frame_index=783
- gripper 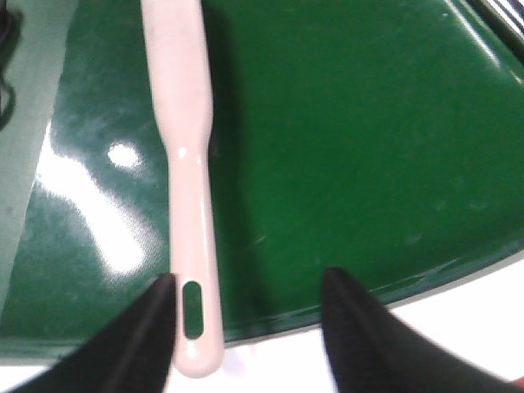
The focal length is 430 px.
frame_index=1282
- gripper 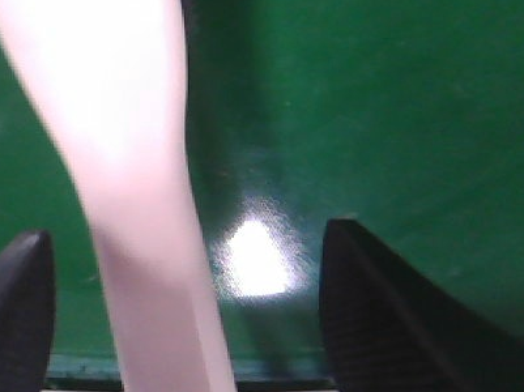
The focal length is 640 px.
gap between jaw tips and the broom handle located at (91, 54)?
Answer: 4.3 centimetres
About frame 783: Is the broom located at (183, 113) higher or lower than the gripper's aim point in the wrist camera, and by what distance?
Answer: up by 2.1 centimetres
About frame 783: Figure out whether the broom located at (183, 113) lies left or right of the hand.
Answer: left
